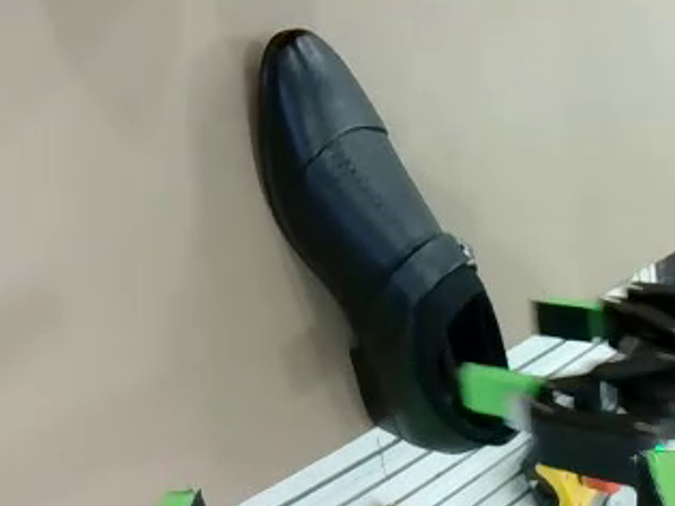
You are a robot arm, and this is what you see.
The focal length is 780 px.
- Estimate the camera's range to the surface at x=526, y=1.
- 23.4 in.
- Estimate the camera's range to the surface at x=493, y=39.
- 22.6 in.
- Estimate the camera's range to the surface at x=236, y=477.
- 17.5 in.
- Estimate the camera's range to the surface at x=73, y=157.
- 14.8 in.
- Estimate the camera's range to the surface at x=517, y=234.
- 23.7 in.
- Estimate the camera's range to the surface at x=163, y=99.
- 16.0 in.
